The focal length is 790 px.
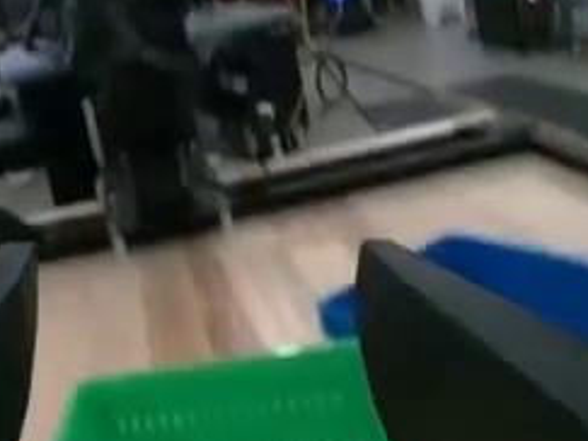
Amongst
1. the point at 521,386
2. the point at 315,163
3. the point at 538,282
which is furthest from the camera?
the point at 315,163

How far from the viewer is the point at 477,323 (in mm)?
86

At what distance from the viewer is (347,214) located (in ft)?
2.420

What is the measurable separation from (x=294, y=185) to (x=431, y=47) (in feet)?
10.632

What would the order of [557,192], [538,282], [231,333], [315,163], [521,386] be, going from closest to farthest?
[521,386], [538,282], [231,333], [557,192], [315,163]

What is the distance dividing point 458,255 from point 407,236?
7.19 inches

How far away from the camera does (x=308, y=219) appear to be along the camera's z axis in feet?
2.444

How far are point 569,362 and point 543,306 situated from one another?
15.41 inches

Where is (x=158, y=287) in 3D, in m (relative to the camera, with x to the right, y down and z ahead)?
(-0.112, 0.054, 0.639)

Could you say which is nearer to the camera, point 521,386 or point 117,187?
point 521,386

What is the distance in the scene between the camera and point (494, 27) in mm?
4017

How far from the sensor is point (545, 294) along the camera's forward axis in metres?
0.452

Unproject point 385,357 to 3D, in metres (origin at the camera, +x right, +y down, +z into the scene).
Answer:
(0.010, 0.016, 0.102)

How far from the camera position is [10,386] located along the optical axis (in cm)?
8.6

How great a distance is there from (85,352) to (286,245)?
20.9cm

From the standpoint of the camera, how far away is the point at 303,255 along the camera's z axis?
666mm

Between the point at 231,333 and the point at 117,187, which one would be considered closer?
the point at 231,333

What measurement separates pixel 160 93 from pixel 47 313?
20.2cm

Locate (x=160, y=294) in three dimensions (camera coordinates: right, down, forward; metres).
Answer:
(-0.108, 0.059, 0.628)

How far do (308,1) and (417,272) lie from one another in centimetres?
387.8

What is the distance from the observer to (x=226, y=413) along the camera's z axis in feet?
1.322

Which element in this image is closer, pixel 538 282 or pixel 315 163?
pixel 538 282

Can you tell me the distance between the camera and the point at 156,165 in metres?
0.752
